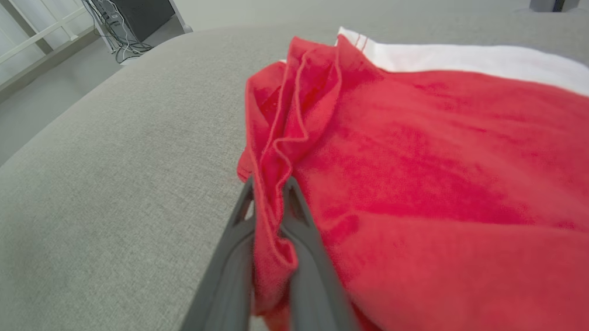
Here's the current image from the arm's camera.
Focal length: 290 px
between the spot at (201, 139) and the spot at (129, 248) which is further from camera
A. the spot at (201, 139) B. the spot at (129, 248)
A
Camera distance of the spot at (166, 260)?
A. 18 centimeters B. 168 centimeters C. 37 centimeters D. 79 centimeters
A
Would the spot at (55, 280) be farther from the viewpoint than the spot at (27, 13)?
A. Yes B. No
B
What distance separates the spot at (156, 17) from the spot at (129, 248)?
A. 232 centimeters B. 336 centimeters C. 160 centimeters
A
Say the depth of the spot at (38, 105).
A. 575 centimeters B. 106 centimeters C. 187 centimeters D. 328 centimeters
C
